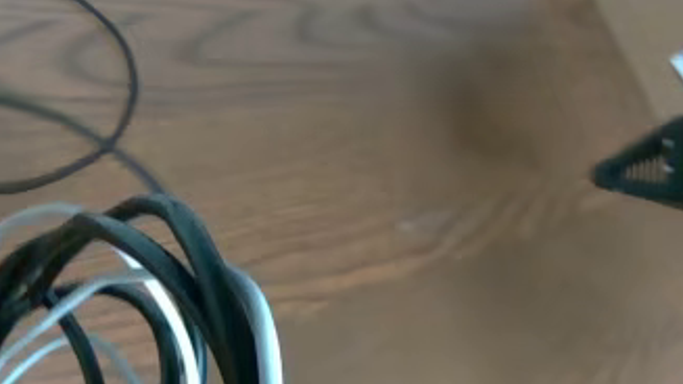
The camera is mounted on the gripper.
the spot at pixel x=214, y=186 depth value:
55 centimetres
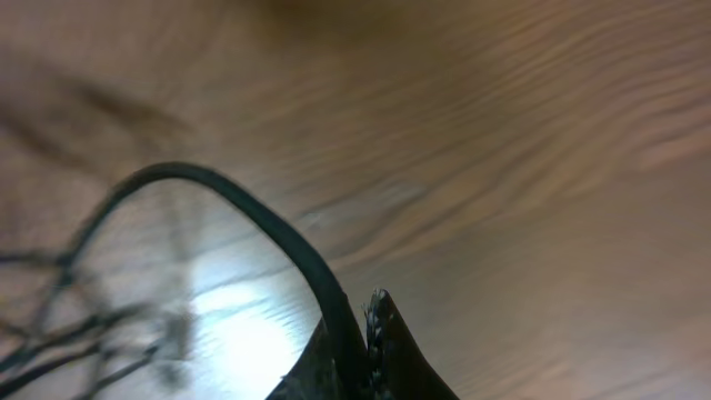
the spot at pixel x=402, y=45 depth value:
22 centimetres
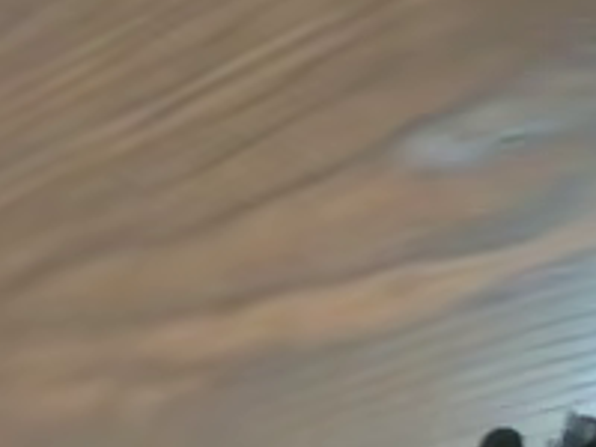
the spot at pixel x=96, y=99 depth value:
32 centimetres
